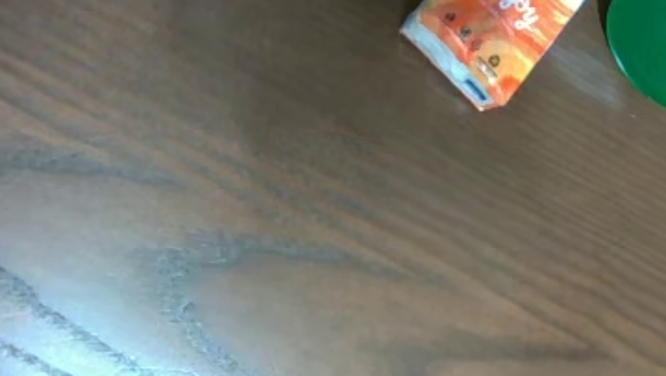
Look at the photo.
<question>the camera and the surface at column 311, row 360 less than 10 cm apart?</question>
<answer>No</answer>
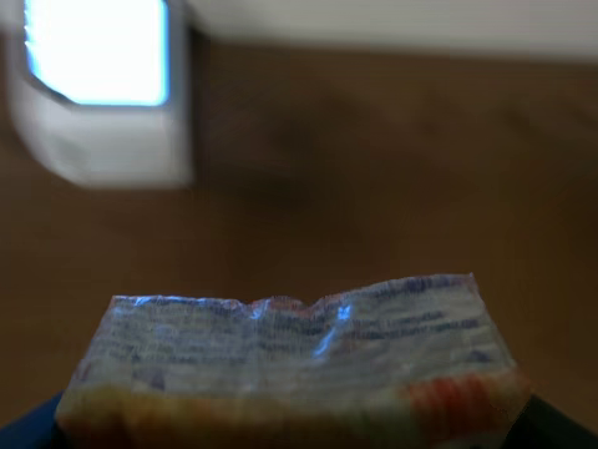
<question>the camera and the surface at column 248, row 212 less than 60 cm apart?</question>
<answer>Yes</answer>
